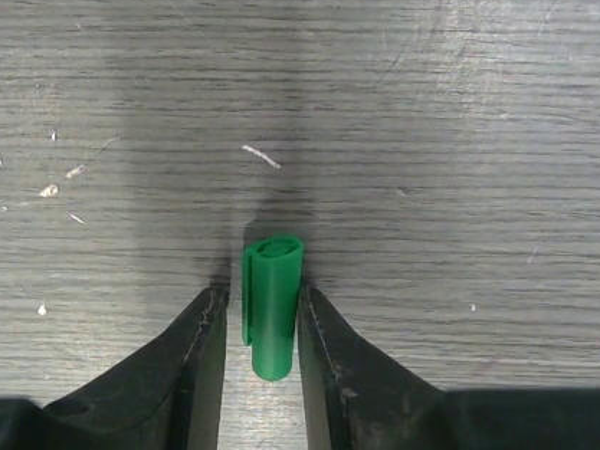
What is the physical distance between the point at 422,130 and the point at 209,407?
0.242 feet

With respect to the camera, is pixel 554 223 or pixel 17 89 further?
pixel 554 223

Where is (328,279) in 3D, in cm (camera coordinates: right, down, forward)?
(0.7, 1.4, 14.7)

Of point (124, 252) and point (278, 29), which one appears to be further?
point (124, 252)

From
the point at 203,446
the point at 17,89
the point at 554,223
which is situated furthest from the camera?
the point at 554,223

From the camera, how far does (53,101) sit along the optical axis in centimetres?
12.1

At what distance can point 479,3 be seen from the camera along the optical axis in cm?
11.3

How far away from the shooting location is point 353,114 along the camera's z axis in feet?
0.41

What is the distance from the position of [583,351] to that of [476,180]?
0.07 meters

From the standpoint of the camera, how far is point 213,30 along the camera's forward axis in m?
0.11

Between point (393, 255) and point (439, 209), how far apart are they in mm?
16

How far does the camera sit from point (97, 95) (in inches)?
4.74

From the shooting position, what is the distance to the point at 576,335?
15.8cm

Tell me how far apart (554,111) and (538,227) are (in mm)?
29

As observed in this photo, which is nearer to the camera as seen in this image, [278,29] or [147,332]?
[278,29]

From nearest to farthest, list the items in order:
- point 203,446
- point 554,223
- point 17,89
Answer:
point 203,446
point 17,89
point 554,223

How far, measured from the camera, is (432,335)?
0.16 metres

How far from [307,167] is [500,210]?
0.05 metres

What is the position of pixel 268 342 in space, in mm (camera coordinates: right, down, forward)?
(-8, 31, 147)

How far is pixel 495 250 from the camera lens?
0.469ft

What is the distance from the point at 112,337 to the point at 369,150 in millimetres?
88

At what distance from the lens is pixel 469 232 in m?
0.14

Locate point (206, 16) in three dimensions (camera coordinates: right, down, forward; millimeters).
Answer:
(-19, -42, 113)
